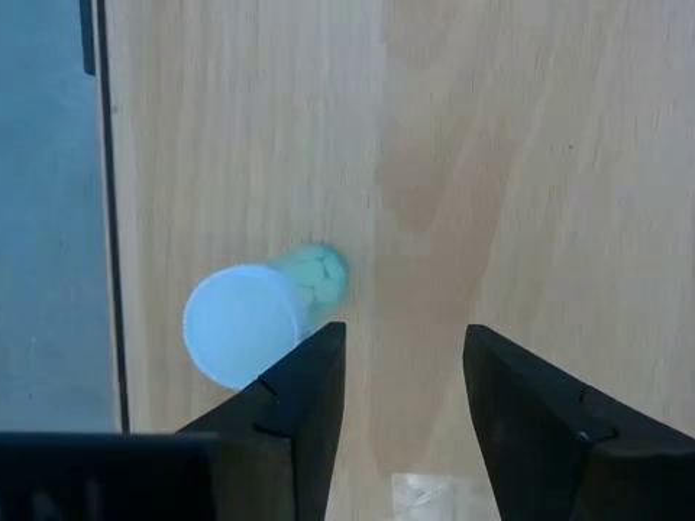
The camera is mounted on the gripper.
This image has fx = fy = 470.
How far back from the lens is the spot at pixel (291, 106)? Use a full sentence. The range from the camera to the spot at pixel (291, 106) is 15.4 centimetres.
distance from the spot at pixel (462, 139) to the spot at pixel (291, 106)? Use a full sentence. The estimated distance from the spot at pixel (291, 106) to the spot at pixel (462, 139) is 5.6 centimetres.
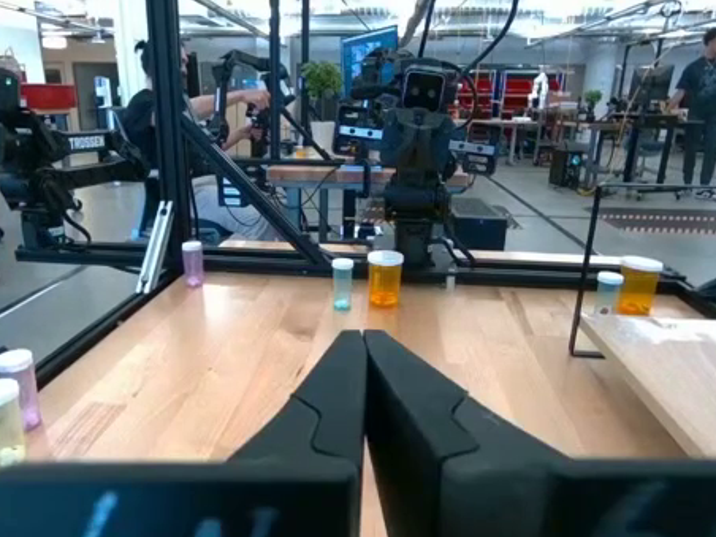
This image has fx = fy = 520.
How far back from the lens is the spot at pixel (328, 439)? Use a full sentence. The range from the camera to the spot at pixel (328, 439) is 6.2 centimetres.
distance from the spot at pixel (102, 257) to the spot at pixel (453, 68)? Use a full sentence. The estimated distance from the spot at pixel (453, 68) to the spot at pixel (102, 257) is 63.4 centimetres.
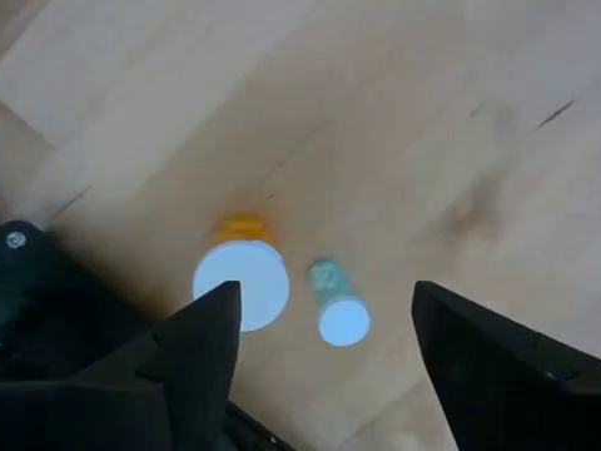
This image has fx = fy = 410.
How far back from the lens is the spot at pixel (294, 242)? Use a full sentence. The range from the camera to the spot at pixel (294, 242) is 25.9 centimetres.
distance from the spot at pixel (65, 286) to the spot at pixel (248, 79)? Use a full sentence. The estimated distance from the spot at pixel (248, 79) to the spot at pixel (65, 286) is 15.5 centimetres.
